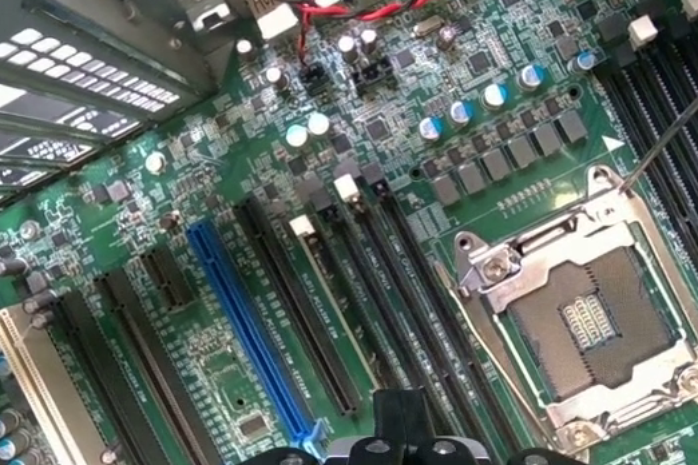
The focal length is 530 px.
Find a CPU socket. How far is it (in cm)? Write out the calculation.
Pixel: (579, 305)
Edge pixels: (538, 226), (640, 422)
Size in the image = sqrt((640 - 538)^2 + (422 - 226)^2) = 221 px
Actual size ≈ 8.4 cm
Distance from the camera = focal length * actual size / size in the image = 530 * 8.4 / 221 = 20.1 cm
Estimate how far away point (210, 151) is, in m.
0.209
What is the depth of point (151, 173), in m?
0.209
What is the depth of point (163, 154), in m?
0.210
